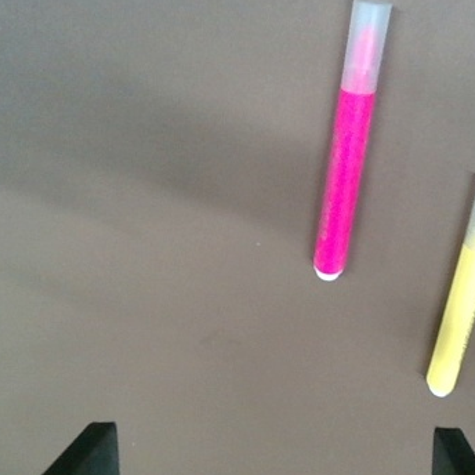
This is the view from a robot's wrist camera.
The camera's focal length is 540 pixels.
<question>Give an estimate of the overall length of the pink pen at [345, 155]. Answer in m.</question>
<answer>approx. 0.129 metres</answer>
<question>For a two-finger grasp, how wide is the pink pen at [345, 155]? Answer in m.</question>
<answer>approx. 0.017 metres</answer>
<question>What's the camera's distance to the pink pen at [345, 155]? Answer in m.</question>
<answer>approx. 0.241 metres</answer>
